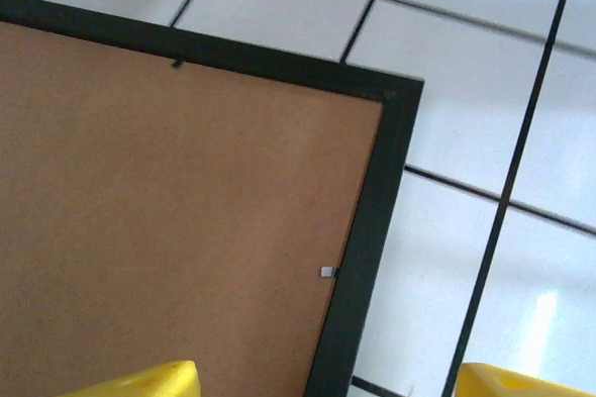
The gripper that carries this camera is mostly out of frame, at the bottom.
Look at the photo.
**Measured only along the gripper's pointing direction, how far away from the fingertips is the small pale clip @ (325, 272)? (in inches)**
Roughly 3.0 in ahead of the tips.

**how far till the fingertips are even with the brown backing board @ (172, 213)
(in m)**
Roughly 0.098 m.

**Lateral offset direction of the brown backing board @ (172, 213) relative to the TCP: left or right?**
For the brown backing board @ (172, 213), it's left.

